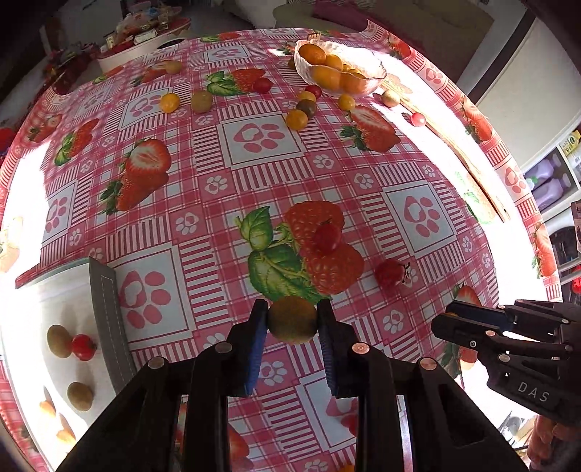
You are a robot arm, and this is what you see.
Query: A laser rangefinder at the camera fires one pulse that strikes both the red tomato located at (327, 235) and the tan-green round fruit located at (291, 315). Does the reflection off the red tomato located at (327, 235) come back earlier?
Result: no
Query: Does `assert z(the red tomato located at (327, 235)) >= z(the tan-green round fruit located at (291, 315))` pass, with z the distance along the camera's optical axis?
Result: yes
